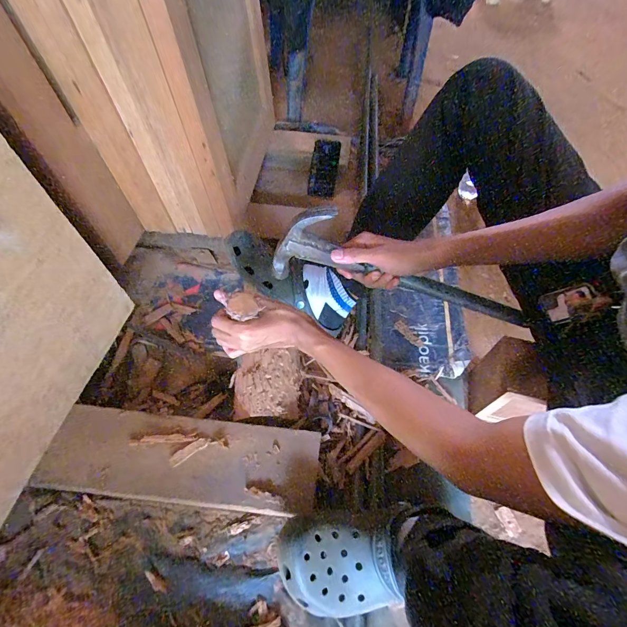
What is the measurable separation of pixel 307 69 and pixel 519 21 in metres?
0.93

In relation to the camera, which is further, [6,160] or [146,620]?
[146,620]

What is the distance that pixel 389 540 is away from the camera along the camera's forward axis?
40.5cm

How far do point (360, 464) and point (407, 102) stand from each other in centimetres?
123.7

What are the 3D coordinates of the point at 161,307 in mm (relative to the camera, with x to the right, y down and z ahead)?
(-328, -12, 722)

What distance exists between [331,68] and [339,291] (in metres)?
0.90

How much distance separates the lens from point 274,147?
0.97 meters

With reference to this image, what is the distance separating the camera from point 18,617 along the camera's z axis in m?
0.43

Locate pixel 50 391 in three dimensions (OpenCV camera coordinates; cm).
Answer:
(-37.2, 11.0, 47.2)

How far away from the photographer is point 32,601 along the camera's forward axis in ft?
1.45

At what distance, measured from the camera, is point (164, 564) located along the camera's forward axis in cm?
47.5

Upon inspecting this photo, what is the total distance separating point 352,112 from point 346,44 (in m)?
0.21

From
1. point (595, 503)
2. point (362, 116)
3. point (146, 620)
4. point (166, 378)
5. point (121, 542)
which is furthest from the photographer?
point (362, 116)

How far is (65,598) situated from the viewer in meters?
0.45

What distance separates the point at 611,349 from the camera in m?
0.37

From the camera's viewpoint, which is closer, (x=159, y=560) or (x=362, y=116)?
(x=159, y=560)

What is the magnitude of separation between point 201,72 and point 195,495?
96.5 centimetres

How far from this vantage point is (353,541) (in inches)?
16.71

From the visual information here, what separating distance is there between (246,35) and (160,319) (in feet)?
2.58

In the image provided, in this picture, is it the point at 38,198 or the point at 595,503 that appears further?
the point at 38,198

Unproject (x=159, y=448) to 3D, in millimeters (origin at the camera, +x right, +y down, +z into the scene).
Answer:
(-231, 203, 500)

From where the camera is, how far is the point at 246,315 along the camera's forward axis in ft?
1.41

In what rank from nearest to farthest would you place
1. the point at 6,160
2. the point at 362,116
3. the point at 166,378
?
the point at 6,160 < the point at 166,378 < the point at 362,116
